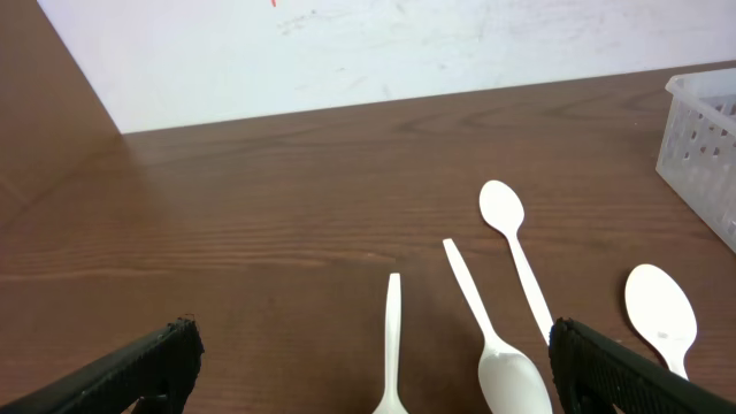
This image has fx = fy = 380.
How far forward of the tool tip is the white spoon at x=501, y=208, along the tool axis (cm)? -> Roughly 24 cm.
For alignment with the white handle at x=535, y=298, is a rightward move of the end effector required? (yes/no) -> Yes.
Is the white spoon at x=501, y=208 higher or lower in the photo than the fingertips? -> Higher.
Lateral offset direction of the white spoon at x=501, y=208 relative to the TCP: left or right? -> Right.
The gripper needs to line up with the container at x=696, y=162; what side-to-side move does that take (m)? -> Right: 0.27 m.
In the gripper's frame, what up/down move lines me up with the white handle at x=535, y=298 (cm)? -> Down: 11 cm.
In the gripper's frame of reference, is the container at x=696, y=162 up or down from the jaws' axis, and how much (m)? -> Down: 0.03 m.
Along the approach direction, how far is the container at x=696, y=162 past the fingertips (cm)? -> Roughly 22 cm.
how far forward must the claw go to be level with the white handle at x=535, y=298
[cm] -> Roughly 15 cm.
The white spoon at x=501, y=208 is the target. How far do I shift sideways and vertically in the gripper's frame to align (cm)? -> Right: 12 cm / down: 8 cm.
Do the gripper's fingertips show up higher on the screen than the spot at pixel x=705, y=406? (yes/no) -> Yes.
